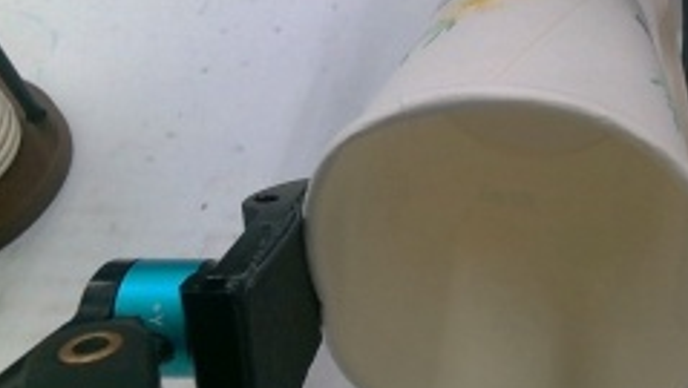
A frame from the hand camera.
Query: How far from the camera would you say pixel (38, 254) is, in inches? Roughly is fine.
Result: Pixel (38, 254) sits about 10 in away.
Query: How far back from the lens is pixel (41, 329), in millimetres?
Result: Its depth is about 241 mm.
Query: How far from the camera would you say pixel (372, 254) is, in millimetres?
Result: The camera is 96 mm from pixel (372, 254).
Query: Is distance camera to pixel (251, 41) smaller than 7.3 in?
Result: Nope.
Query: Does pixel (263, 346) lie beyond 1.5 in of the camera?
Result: Yep.
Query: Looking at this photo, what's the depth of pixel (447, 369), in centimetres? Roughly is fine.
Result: Estimated at 10 cm.
